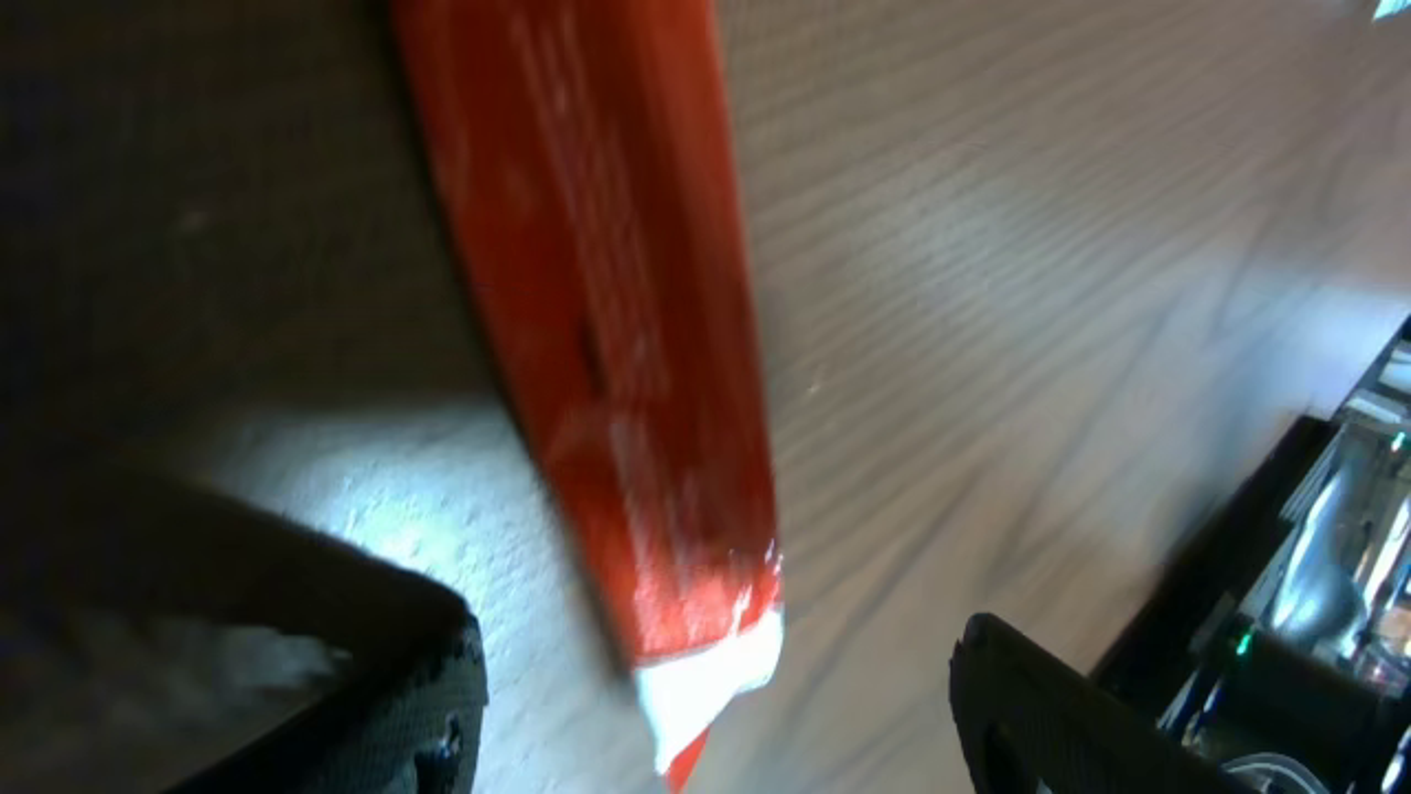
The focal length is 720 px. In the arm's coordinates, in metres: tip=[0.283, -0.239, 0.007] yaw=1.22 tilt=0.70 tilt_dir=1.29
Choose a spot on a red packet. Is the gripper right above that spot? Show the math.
Red packet: pixel (565, 87)
Where the gripper would land: (651, 604)
Offset right in the picture ≈ -0.008 m
Offset up in the picture ≈ 0.069 m
Picture right, in the arm's axes = (cos(yaw), sin(yaw)) = (cos(1.22), sin(1.22)) = (0.344, 0.939)
Picture up, in the arm's axes = (-sin(yaw), cos(yaw)) = (-0.939, 0.344)
Move = offset right * picture right + offset up * picture up = -0.008 * (0.344, 0.939) + 0.069 * (-0.939, 0.344) = (-0.068, 0.016) m
New position = tip + move = (0.283, -0.239) + (-0.068, 0.016) = (0.215, -0.223) m
Distance to move = sqrt((-0.068)^2 + 0.016^2) = 0.070 m
Lined up (within 0.02 m)? 0.070 >= 0.02, so no
